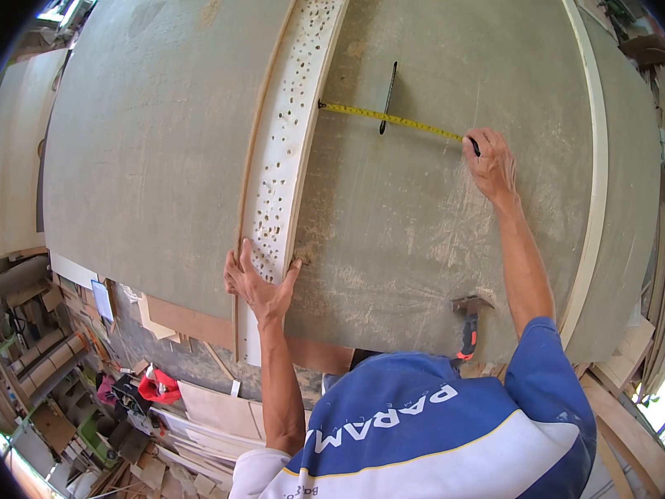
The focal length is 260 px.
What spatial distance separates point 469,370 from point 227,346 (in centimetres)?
144.9

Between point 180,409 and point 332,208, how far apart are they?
90.06 inches

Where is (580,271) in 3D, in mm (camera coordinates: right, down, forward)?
(645, 46, 433)

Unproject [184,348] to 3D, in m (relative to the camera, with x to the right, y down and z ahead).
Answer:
(-1.065, 0.682, 1.517)

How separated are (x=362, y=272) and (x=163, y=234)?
0.465 metres

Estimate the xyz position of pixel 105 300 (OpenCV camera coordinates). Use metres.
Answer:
(-1.796, 0.357, 1.400)

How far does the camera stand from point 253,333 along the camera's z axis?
0.530m

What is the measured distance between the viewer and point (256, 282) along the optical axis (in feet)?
1.464

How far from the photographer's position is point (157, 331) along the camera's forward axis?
4.767ft

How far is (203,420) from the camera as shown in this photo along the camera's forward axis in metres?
1.726

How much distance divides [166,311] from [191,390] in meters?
1.542

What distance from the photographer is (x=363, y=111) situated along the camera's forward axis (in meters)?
0.406

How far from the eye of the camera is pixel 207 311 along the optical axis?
1.804 ft

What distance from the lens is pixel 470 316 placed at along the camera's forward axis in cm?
47.5

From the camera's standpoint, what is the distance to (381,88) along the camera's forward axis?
15.99 inches

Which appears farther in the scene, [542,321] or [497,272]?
[497,272]

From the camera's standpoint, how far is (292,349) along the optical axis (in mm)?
556

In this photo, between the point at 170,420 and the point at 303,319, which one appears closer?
the point at 303,319

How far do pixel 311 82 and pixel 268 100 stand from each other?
0.279 ft

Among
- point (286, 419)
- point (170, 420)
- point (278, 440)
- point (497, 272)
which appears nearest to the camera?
point (278, 440)

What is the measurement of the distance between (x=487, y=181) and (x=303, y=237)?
0.347 metres

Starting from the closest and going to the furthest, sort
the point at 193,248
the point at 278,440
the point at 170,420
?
the point at 278,440 → the point at 193,248 → the point at 170,420

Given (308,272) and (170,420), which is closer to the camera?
(308,272)
